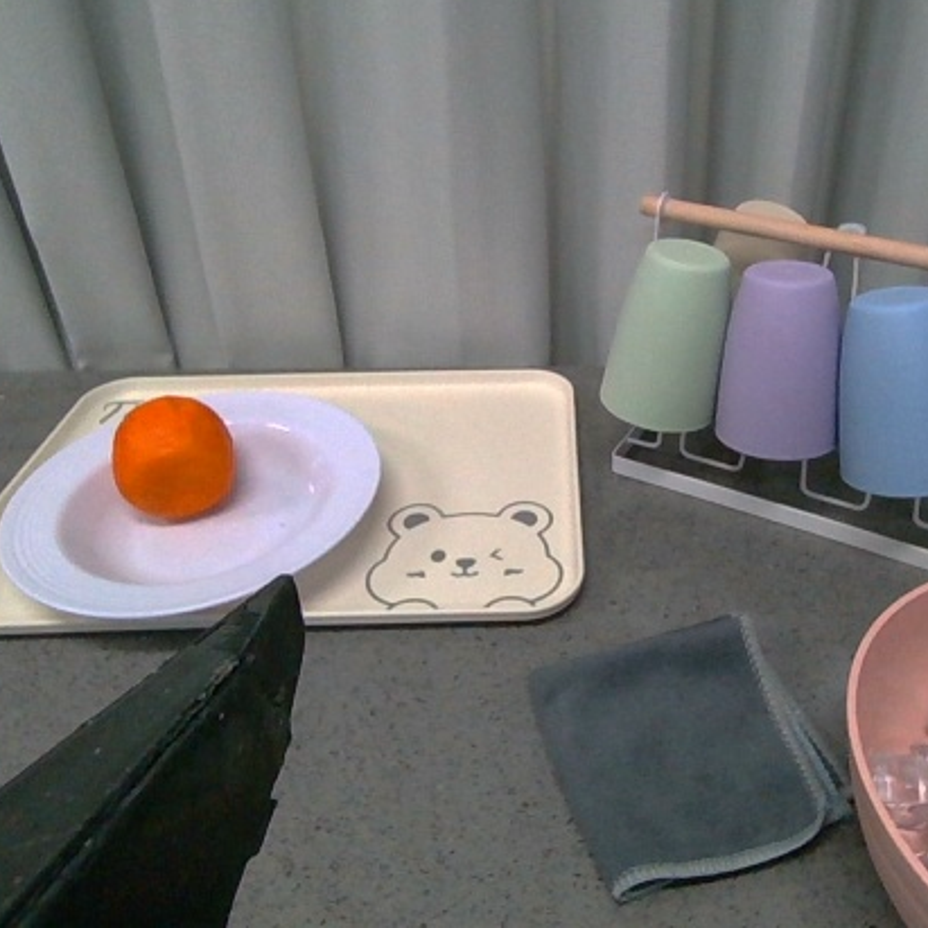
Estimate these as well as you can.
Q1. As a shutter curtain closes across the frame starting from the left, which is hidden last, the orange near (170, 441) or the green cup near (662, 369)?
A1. The green cup

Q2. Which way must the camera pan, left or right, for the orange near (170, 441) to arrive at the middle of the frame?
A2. Left

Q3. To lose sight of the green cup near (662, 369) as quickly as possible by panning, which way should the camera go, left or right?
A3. Left

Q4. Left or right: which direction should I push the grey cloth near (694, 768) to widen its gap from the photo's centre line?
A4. Right

